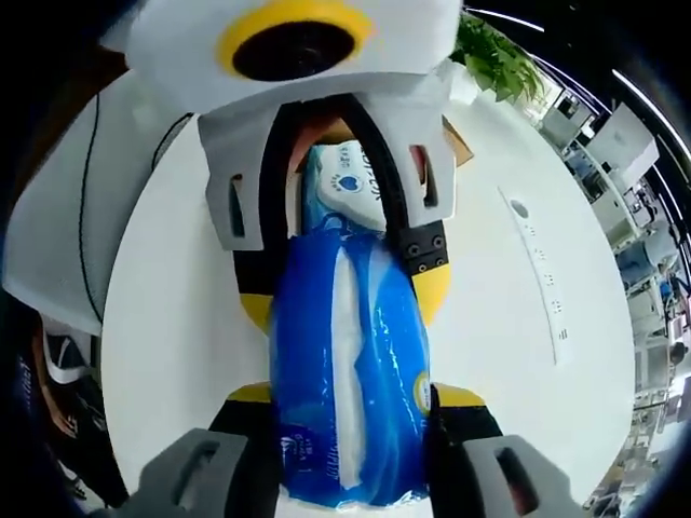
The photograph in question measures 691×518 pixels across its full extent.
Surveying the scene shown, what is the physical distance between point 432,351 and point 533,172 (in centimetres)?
52.3

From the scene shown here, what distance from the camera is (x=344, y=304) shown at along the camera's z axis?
0.088m

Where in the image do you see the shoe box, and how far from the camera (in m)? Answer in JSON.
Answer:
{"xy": [460, 145], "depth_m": 0.218}

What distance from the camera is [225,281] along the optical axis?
0.593 ft

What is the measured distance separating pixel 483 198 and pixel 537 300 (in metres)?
0.165

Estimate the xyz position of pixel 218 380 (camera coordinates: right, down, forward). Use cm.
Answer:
(-11.2, 8.3, 14.8)

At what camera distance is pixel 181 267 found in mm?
177

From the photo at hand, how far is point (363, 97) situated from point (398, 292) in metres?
0.079

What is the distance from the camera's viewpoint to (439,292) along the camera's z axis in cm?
10.9

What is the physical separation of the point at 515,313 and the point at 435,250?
0.198 meters

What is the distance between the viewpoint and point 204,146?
65 millimetres

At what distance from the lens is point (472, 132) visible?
38.0cm

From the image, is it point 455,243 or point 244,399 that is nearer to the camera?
point 244,399

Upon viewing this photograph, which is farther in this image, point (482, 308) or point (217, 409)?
point (482, 308)

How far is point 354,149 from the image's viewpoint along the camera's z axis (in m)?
0.179

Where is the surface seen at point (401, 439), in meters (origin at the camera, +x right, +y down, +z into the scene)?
(0.015, 0.055, 0.063)

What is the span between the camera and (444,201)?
0.278 ft
